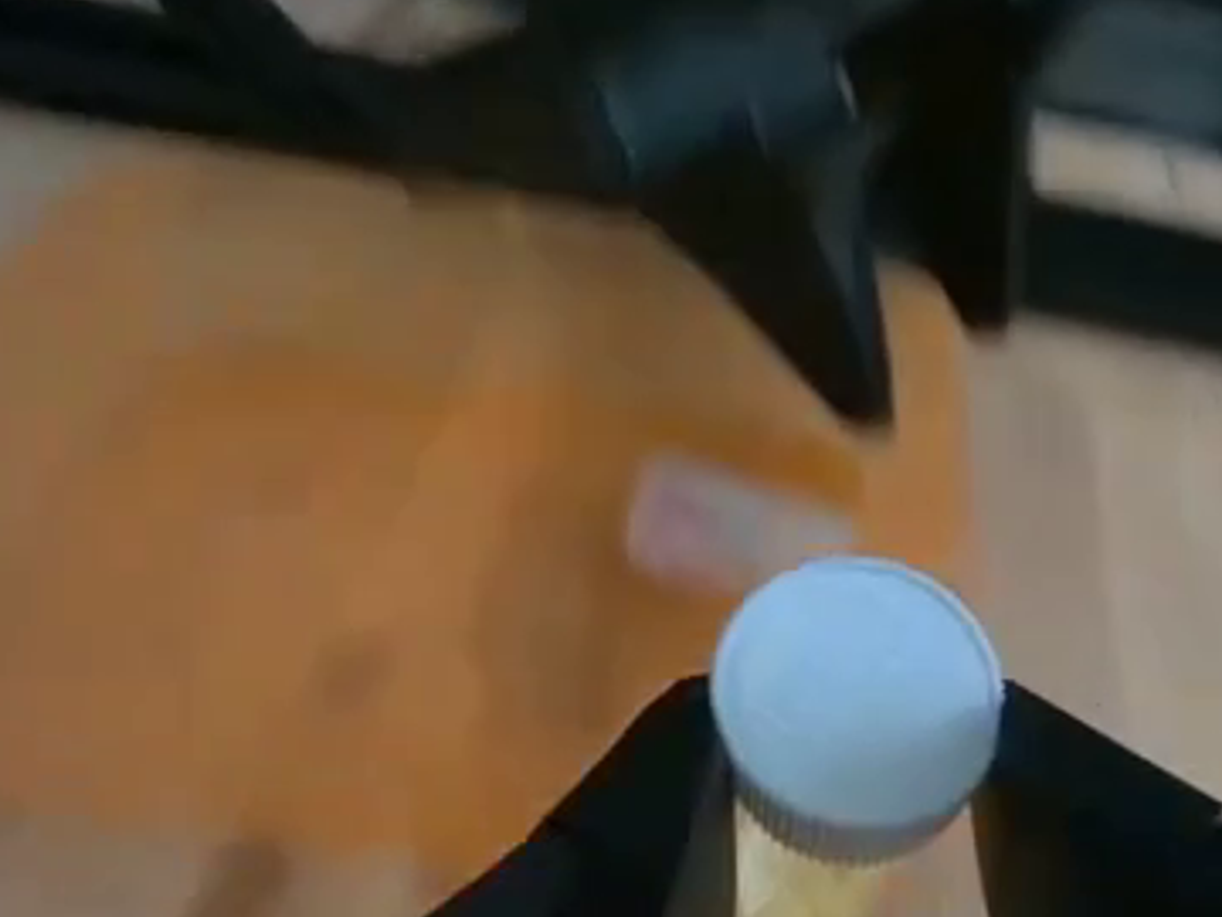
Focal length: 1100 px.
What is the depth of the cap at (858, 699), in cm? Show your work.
Real size ≈ 2.7 cm
Opposite edges: (816, 560), (905, 853)
Size in the image = √((905 - 816)² + (853 - 560)²) = 306 px
Distance from the camera = focal length × real size / size in the image = 1100 × 2.7 / 306 = 9.7 cm
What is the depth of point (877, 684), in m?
0.097
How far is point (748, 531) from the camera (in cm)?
31.4
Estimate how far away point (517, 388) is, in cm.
36.8
